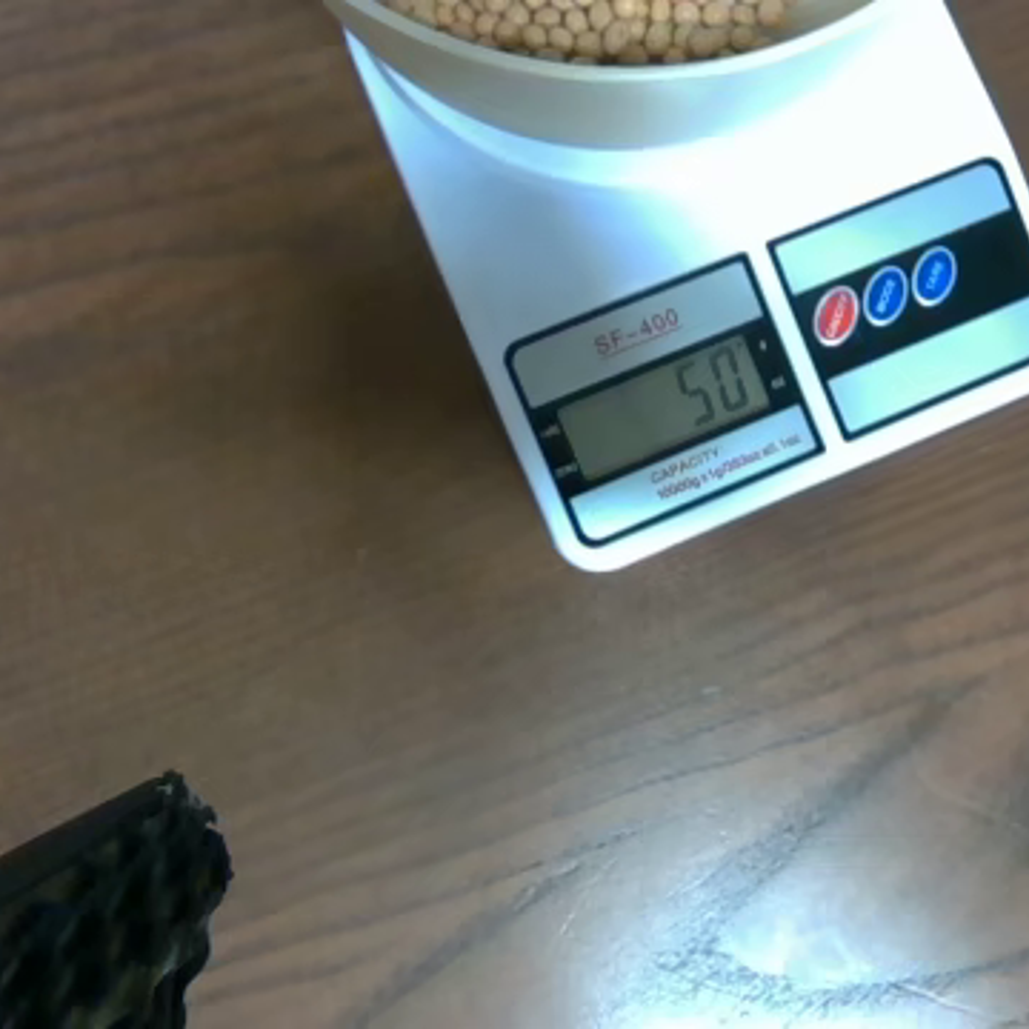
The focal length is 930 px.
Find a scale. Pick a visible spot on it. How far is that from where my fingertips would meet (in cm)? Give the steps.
Where the fingertips would meet: at (640, 844), depth ≈ 9.5 cm
Scale: at (761, 298), depth ≈ 23.7 cm
Ahead = object depth − fingertip depth = 23.7 − 9.5 = 14.2 cm
Right of the fingertips ≈ 3.0 cm
Down from the fingertips ≈ -8.9 cm
Straight-line distance = √(ahead² + right² + down²) = √(14.2² + 3.0² + (-8.9)²) = 17.0 cm
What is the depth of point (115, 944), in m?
0.083
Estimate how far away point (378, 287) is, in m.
0.251
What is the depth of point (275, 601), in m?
0.242
